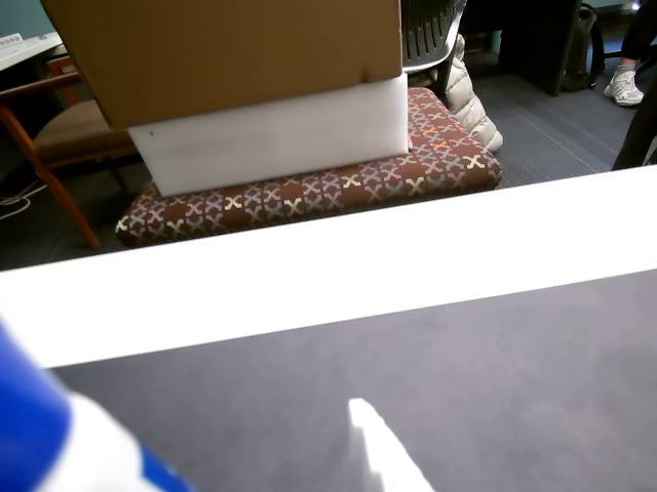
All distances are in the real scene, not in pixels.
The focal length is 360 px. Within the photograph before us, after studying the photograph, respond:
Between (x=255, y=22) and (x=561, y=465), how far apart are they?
1.604 feet

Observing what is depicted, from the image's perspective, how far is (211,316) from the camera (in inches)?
6.66

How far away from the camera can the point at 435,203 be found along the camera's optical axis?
21.1 centimetres

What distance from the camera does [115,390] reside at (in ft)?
0.479

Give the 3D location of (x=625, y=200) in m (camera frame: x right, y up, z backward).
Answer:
(0.159, 0.027, -0.188)

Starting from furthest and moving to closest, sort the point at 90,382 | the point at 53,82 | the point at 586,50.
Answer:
the point at 586,50, the point at 53,82, the point at 90,382

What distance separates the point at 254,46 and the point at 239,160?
0.158 meters

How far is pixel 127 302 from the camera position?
0.185 m

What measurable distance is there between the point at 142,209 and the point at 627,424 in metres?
0.606

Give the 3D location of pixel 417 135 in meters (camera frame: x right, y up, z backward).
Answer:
(0.151, 0.193, -0.595)

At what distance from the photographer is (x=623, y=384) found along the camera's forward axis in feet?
0.385

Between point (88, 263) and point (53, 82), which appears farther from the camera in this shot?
point (53, 82)

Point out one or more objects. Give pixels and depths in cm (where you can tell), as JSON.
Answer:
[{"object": "grey mat", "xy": [462, 380], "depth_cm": 12.7}, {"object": "cardboard box", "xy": [227, 52], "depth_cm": 44.3}, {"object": "white block", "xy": [268, 134], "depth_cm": 51.7}, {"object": "patterned cushion", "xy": [309, 189], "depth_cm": 53.0}, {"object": "marker", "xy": [41, 432]}]

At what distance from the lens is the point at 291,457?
0.381ft

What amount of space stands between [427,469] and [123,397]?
0.385 ft

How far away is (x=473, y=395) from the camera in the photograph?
0.123 meters

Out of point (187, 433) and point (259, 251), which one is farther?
point (259, 251)

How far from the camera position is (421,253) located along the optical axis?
0.179 metres
